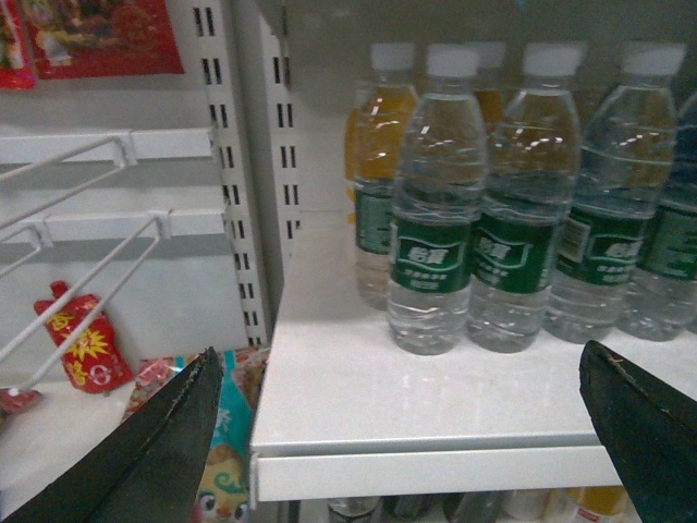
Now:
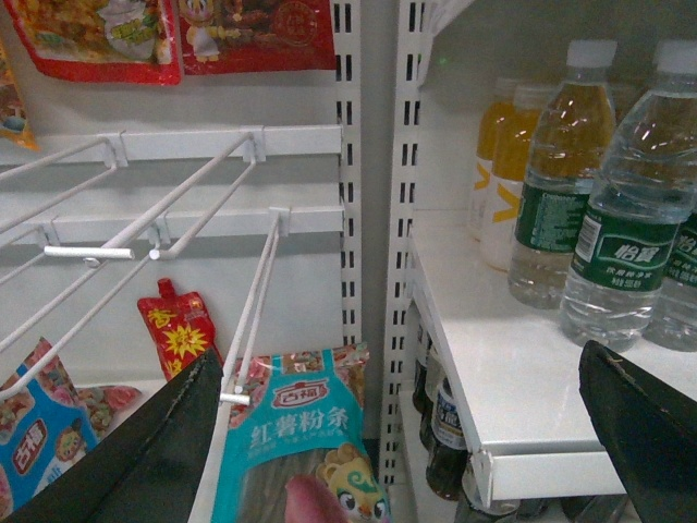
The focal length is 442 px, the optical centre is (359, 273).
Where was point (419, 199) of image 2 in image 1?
[304, 201]
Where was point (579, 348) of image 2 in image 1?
[400, 349]
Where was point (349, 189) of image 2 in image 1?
[234, 191]
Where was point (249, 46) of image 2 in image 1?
[97, 50]
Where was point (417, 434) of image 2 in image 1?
hidden
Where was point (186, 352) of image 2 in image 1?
[86, 354]
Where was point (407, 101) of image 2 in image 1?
[279, 104]
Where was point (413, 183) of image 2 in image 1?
[296, 185]
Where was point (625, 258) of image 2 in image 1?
[418, 260]
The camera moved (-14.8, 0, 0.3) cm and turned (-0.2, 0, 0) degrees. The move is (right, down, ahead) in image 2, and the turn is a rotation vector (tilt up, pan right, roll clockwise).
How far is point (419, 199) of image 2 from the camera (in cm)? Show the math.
Same point in image 1: (304, 201)
Lens distortion: small
With the camera's turn undone = (304, 201) rotated by (0.2, 0, 0) degrees = (304, 199)
Disparity in x = 304 - 419 = -115 px
Pixels from centre = 304 - 359 = -55 px
Depth = (focal length * move right - pixels from centre * move ahead) / disparity = (442 * (-14.8) - (-55) * 0.3) / (-115) = (-6541.6 - (-16.5)) / (-115) = -6525.1 / (-115) = 56.7 cm
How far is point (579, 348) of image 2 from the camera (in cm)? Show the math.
Same point in image 1: (400, 349)
Lens distortion: small
With the camera's turn undone = (400, 349) rotated by (0.2, 0, 0) degrees = (400, 347)
Disparity in x = 400 - 579 = -179 px
Pixels from centre = 400 - 359 = 41 px
Depth = (focal length * move right - pixels from centre * move ahead) / disparity = (442 * (-14.8) - 41 * 0.3) / (-179) = (-6541.6 - 12.3) / (-179) = -6553.9 / (-179) = 36.6 cm
